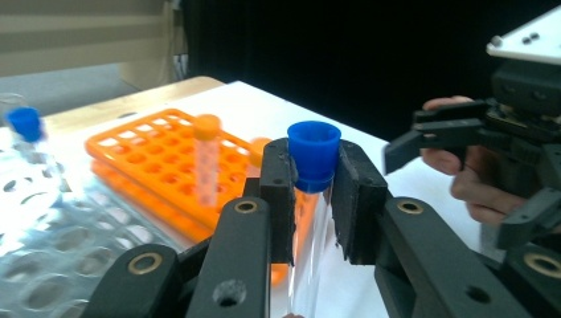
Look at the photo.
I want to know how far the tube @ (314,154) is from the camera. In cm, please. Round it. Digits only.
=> 10
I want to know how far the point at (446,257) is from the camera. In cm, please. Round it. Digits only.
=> 6
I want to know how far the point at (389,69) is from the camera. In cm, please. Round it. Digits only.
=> 100
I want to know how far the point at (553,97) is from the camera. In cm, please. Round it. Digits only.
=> 18
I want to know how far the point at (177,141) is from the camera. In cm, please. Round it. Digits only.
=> 32
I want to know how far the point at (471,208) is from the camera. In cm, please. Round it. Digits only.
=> 25
